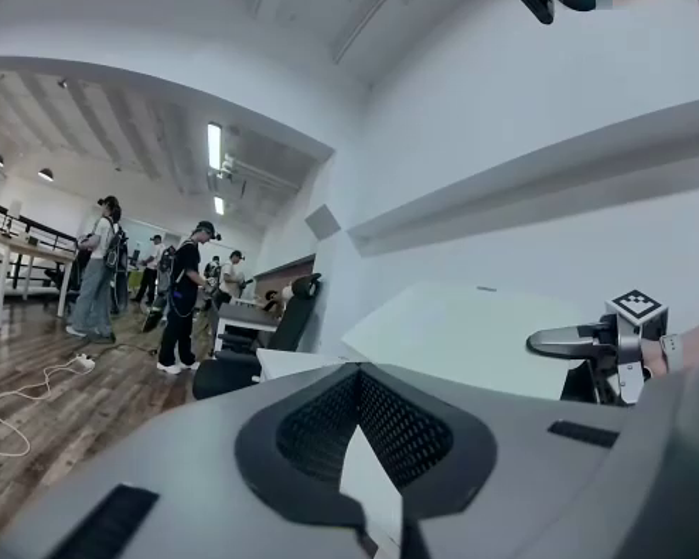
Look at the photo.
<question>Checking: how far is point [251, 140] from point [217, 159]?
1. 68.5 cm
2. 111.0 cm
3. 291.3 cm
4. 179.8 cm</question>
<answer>1</answer>
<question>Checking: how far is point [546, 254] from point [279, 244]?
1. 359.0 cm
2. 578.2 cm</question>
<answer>1</answer>
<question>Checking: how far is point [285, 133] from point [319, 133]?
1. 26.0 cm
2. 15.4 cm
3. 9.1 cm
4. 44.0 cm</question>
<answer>1</answer>
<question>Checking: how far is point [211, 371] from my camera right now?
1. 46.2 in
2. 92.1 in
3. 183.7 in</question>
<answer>1</answer>
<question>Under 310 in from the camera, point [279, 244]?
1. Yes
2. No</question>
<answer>1</answer>
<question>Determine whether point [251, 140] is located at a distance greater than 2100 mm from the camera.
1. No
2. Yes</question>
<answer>2</answer>
